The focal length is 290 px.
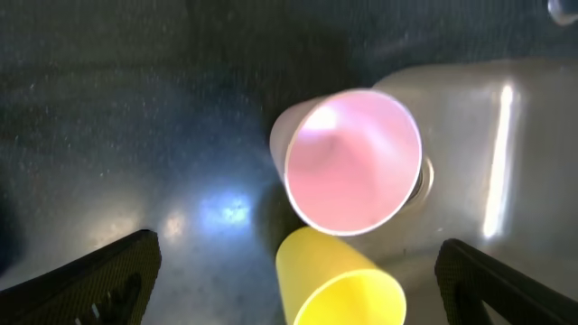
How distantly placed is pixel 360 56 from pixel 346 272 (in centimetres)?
15.6

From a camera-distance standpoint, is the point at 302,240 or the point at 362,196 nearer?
the point at 362,196

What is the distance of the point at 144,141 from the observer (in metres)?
0.190

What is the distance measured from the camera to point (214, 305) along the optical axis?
23.4 centimetres

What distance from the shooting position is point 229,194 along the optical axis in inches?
8.53

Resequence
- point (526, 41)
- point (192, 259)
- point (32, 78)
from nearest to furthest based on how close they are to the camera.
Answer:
point (32, 78), point (192, 259), point (526, 41)

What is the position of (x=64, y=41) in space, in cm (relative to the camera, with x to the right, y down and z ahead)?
(-12.4, -6.9, 16.5)

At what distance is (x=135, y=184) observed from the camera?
195 millimetres

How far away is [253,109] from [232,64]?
0.033 metres

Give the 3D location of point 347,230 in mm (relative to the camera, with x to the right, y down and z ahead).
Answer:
(34, 35, 153)

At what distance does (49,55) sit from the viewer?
6.45 inches

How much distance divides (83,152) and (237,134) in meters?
0.097

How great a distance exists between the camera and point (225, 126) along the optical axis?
0.669ft

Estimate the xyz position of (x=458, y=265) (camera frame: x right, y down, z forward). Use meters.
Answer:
(0.051, 0.030, 0.084)

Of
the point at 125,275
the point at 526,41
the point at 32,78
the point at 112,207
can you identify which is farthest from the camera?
the point at 526,41

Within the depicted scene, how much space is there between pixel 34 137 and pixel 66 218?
0.177 ft

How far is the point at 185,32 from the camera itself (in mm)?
183

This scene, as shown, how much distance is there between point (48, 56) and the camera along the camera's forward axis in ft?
0.538

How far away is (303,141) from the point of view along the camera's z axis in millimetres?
221

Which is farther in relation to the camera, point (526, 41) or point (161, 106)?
point (526, 41)

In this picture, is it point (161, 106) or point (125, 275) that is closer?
point (125, 275)

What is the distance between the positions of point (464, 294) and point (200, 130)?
6.69 inches

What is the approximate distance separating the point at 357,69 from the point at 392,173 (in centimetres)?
9.5
